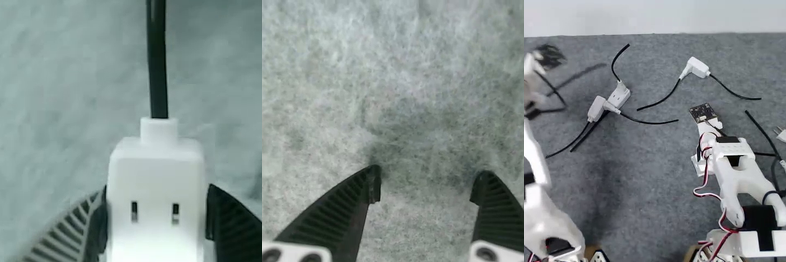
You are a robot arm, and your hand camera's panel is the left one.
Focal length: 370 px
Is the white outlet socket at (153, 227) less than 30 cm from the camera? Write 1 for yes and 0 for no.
1
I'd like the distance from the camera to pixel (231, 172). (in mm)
242
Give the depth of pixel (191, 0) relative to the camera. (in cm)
22.7
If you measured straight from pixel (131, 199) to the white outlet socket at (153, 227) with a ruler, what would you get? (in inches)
0.4
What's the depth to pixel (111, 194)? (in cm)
11.5
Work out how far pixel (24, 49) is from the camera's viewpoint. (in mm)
282
